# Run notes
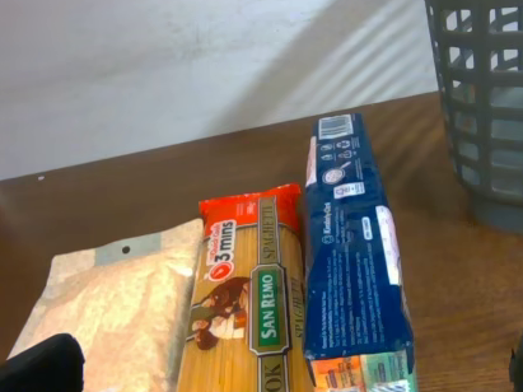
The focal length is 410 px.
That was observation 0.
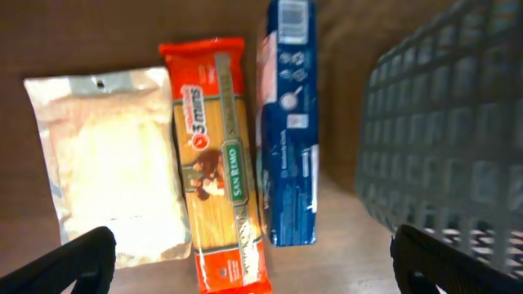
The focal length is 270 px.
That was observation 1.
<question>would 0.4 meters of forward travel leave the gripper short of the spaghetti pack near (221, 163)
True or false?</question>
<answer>false</answer>
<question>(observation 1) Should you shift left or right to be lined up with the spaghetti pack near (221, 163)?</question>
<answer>left</answer>
